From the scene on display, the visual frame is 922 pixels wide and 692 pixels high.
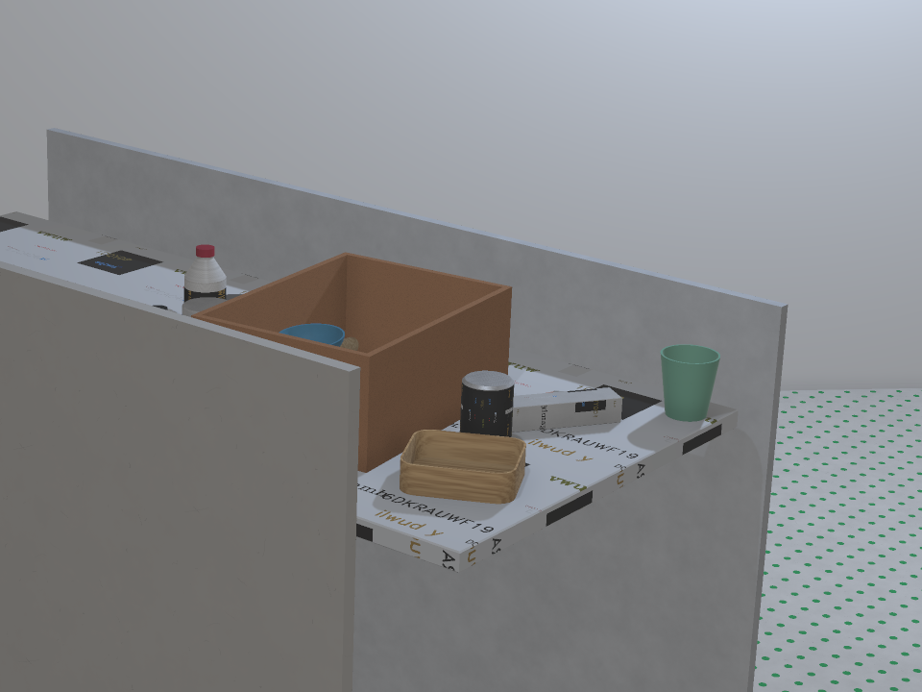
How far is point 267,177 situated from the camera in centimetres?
549.8

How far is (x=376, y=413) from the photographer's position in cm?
302.7

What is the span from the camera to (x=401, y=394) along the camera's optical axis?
10.099 ft

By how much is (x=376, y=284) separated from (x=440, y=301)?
11.7cm

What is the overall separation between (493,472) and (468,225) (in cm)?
262.0

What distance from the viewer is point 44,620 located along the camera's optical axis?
2946 millimetres

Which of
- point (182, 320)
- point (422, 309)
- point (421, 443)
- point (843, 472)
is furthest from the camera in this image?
point (843, 472)

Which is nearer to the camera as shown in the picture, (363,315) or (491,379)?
(491,379)

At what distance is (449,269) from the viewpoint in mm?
3729

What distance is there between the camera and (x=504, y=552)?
3805 millimetres

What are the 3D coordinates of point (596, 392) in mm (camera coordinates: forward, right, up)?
(3266, 202, -69)

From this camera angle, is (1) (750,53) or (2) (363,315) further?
(1) (750,53)

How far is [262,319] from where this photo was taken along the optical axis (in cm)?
326.2

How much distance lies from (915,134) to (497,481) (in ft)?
10.182

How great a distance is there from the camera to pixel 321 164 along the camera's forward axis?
5.509 meters

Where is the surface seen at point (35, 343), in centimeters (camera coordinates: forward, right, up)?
(282.3, -54.8, 0.3)

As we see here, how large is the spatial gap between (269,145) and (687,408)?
95.50 inches
